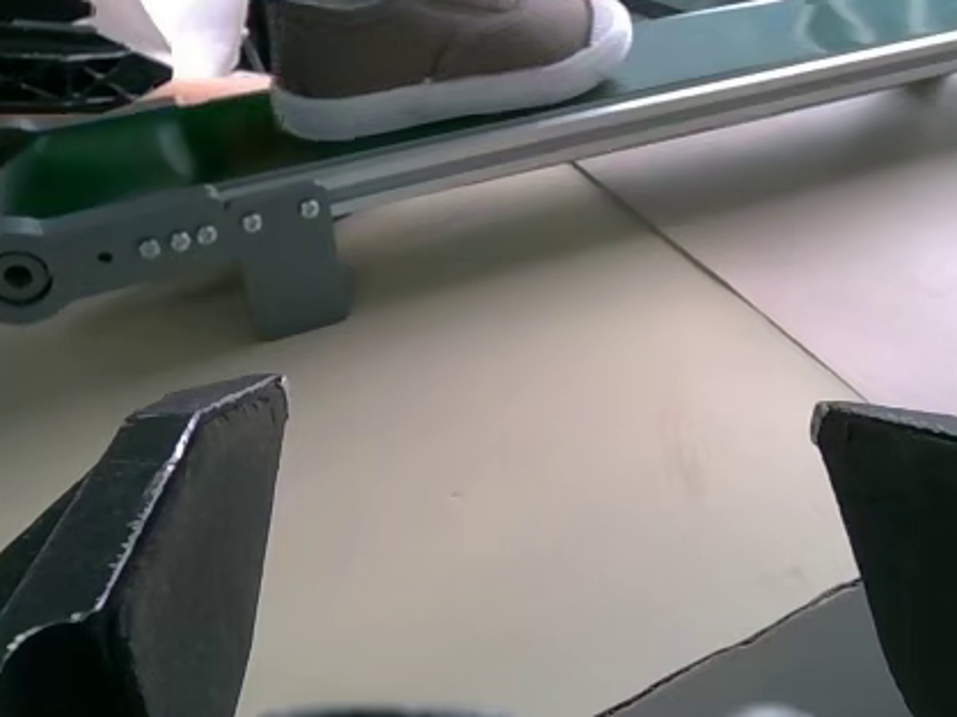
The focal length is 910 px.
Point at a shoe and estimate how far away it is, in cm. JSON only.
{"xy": [417, 37], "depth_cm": 33.6}
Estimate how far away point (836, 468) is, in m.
0.10
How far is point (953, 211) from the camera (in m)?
0.43
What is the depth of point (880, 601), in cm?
9.0
